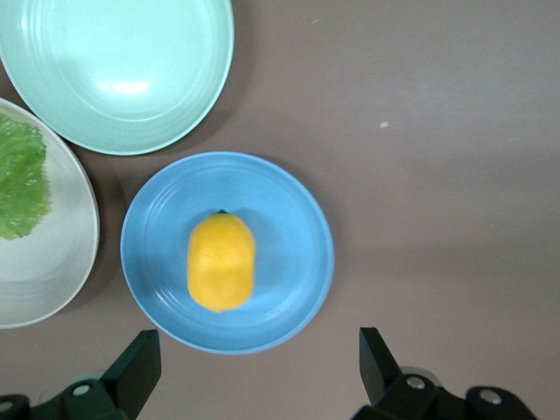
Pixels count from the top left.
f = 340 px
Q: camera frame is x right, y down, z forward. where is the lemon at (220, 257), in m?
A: (-0.048, 0.036, 0.267)
